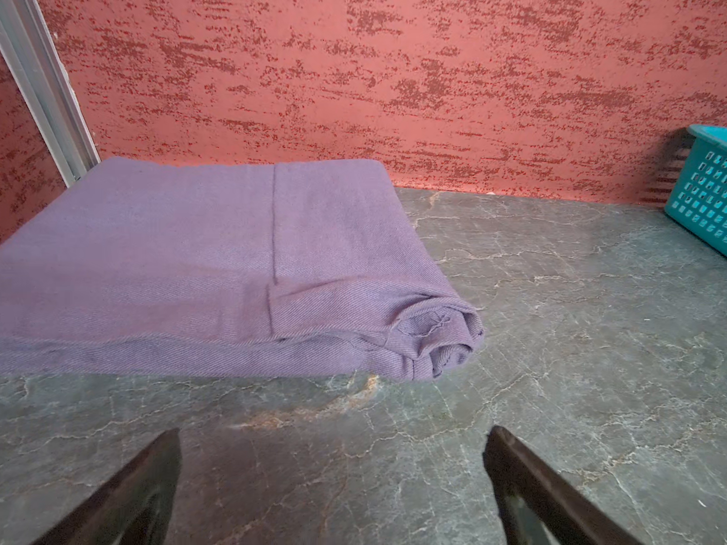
less depth (the point at x=301, y=253 vs the point at x=468, y=104): the point at x=301, y=253
the point at x=578, y=295 z-depth: 33 cm
the point at x=468, y=104 / the point at x=352, y=295 distance: 32 cm
the point at x=660, y=401 depth: 26 cm
the point at x=696, y=519 → the point at x=301, y=253 length: 30 cm
distance to the point at x=484, y=217 minus distance to the point at x=696, y=519: 21 cm
distance camera to the point at x=352, y=295: 21 cm
